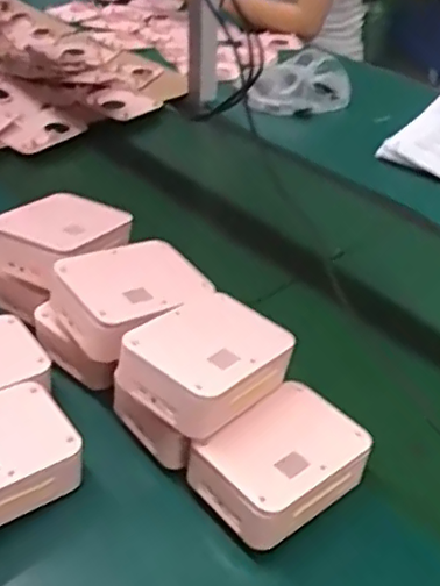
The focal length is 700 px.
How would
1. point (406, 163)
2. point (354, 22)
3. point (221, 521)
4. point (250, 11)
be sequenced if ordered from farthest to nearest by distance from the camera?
1. point (354, 22)
2. point (250, 11)
3. point (406, 163)
4. point (221, 521)

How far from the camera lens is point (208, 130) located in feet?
4.275

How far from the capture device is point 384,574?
0.569 metres

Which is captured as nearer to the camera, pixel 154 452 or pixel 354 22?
pixel 154 452

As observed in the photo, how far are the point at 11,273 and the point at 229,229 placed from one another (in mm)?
379

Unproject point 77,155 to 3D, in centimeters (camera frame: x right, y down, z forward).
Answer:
(-22.4, -21.8, 110.0)

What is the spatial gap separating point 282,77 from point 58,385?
753 millimetres

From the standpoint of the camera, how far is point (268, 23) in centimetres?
150.0

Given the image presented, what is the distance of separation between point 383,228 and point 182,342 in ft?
1.309

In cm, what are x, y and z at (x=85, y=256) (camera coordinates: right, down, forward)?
(-12.7, -3.5, 66.3)

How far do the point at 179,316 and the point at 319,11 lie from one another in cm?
116.7

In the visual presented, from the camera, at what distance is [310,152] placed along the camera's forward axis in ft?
3.903

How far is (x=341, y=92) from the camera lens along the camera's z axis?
124.7 cm

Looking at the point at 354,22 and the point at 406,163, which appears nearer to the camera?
the point at 406,163

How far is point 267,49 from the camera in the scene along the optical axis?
1.460m

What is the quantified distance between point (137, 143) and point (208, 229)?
26.4 cm

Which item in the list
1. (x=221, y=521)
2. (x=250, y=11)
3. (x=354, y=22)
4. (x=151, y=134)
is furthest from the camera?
(x=354, y=22)

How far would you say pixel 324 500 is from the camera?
0.550m

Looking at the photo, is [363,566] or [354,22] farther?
[354,22]

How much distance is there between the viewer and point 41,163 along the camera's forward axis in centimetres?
106.6

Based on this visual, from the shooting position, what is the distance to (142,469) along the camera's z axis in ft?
1.994

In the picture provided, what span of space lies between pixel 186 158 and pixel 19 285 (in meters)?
0.666

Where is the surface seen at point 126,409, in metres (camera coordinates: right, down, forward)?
(-0.083, 0.103, 0.627)
